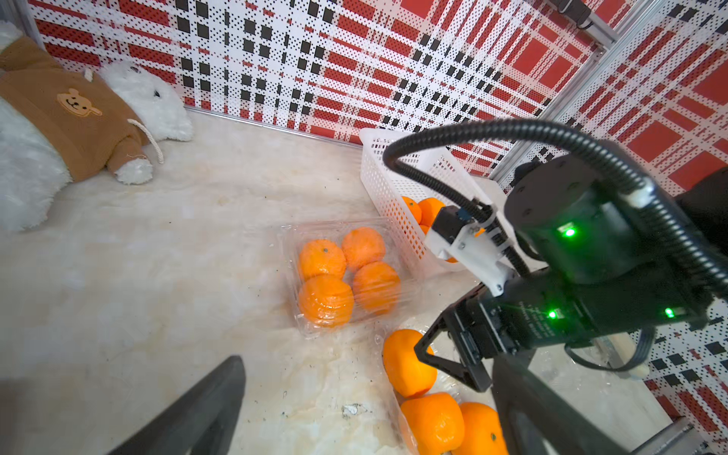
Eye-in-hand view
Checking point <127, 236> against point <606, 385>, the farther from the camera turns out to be point <606, 385>.
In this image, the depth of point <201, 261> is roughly 35.2 cm.
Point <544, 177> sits 17.1 cm from the camera.
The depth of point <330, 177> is 57.7 cm.
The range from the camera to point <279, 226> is 43.8 cm.
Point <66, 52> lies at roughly 45.1 cm from the camera.
